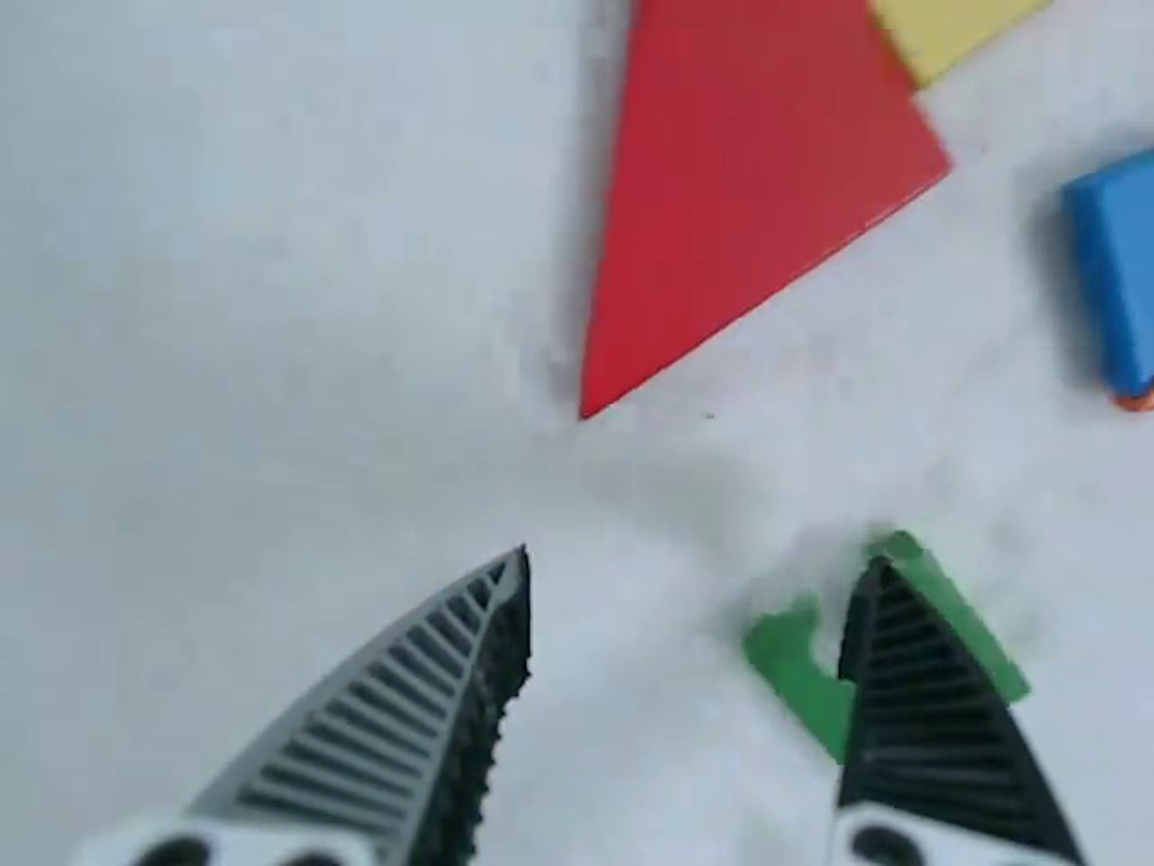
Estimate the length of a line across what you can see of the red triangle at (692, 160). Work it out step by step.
True size ≈ 3.9 cm
Opposite edges: (626, 63), (780, 290)
Size in pixels = √((780 − 626)² + (290 − 63)²) = 274 px
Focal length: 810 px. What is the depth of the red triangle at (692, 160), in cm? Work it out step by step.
Distance = focal length × true size ÷ size in pixels = 810 × 3.9 ÷ 274 = 11.5 cm
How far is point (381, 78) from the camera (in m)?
0.125
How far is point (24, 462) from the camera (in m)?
0.144
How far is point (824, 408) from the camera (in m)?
0.135
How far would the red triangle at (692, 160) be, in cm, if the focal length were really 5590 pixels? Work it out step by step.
Distance = focal length × true size ÷ size in pixels = 5590 × 3.9 ÷ 274 = 79.6 cm
